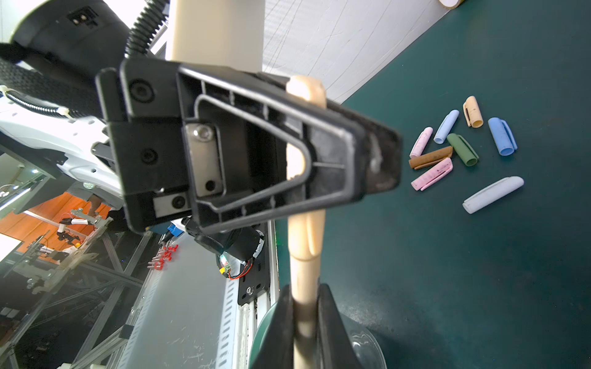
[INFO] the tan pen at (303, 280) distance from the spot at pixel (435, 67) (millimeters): 517
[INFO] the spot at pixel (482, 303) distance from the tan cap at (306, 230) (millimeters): 223
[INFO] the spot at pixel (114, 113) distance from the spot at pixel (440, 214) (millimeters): 305
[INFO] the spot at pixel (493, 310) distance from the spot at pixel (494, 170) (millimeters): 149
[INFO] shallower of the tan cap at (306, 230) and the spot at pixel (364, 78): tan cap at (306, 230)
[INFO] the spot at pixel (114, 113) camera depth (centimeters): 8
